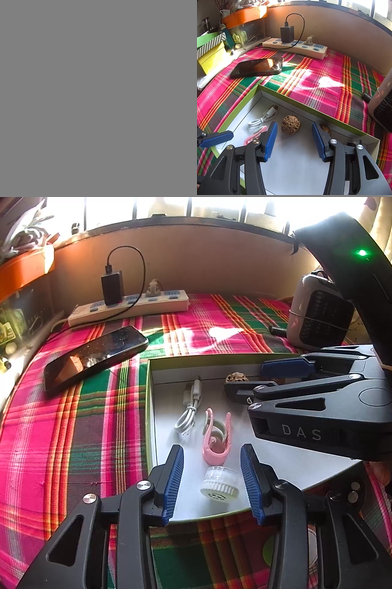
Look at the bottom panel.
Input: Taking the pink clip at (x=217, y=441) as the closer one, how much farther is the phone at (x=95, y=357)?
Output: 77 millimeters
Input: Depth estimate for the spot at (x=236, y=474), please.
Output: 112 millimeters
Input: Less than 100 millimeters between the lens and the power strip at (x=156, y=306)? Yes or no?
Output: no
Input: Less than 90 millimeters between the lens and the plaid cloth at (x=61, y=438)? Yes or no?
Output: no
